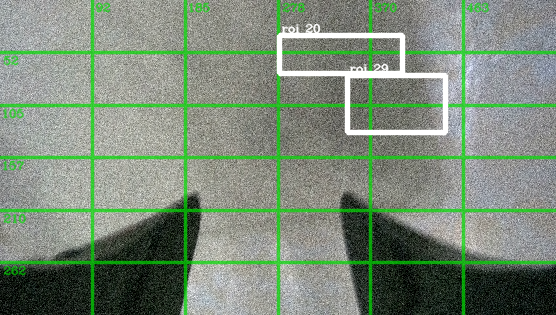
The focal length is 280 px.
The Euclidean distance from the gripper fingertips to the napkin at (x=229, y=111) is 6cm.
